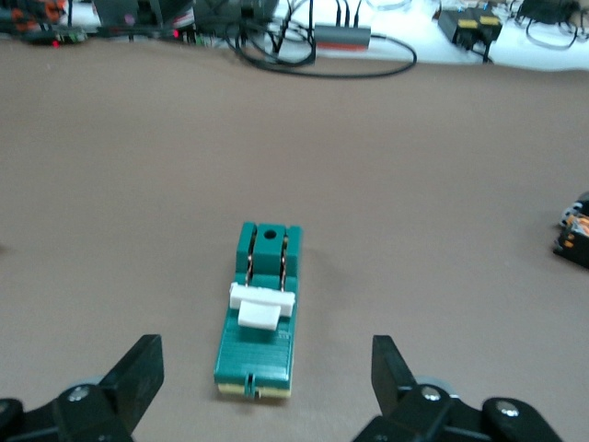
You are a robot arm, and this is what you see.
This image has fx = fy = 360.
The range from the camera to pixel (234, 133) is 41 cm.
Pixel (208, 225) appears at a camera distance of 31 cm.
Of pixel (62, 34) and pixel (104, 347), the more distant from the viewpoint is pixel (62, 34).
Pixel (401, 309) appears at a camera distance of 26 cm.
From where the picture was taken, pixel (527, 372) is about 23 cm away.
